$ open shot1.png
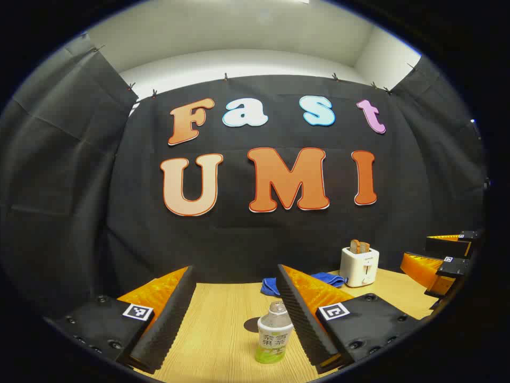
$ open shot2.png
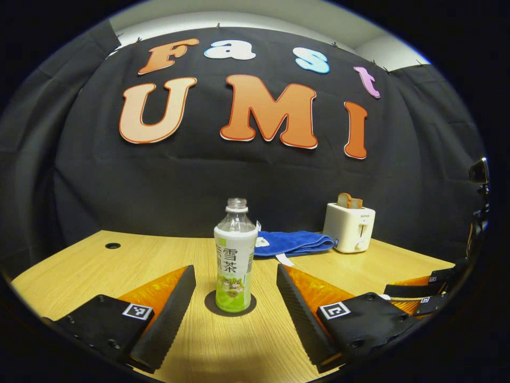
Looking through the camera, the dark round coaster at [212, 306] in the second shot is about 22.4 centimetres away.
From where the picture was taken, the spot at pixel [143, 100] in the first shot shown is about 89.1 centimetres away.
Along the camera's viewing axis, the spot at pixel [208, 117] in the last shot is 51.2 centimetres out.
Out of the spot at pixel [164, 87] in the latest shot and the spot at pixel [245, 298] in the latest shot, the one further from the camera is the spot at pixel [164, 87] in the latest shot.
